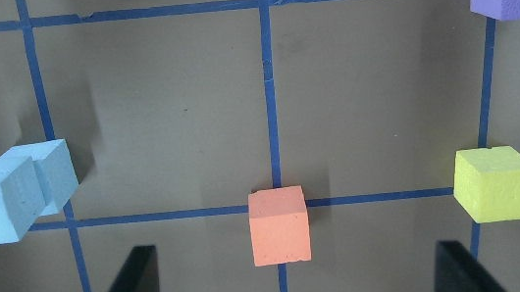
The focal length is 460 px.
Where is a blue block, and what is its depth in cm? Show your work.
Pixel: (49, 155)
Endpoints: (29, 144), (68, 199)
Size in pixels = √((68 - 29)² + (199 - 144)²) = 67 px
True size ≈ 7.3 cm
Distance from the camera = focal length · true size / size in pixels = 460 · 7.3 / 67 = 50.1 cm
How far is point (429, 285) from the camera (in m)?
0.573
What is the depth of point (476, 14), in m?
0.474
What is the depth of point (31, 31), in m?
0.470
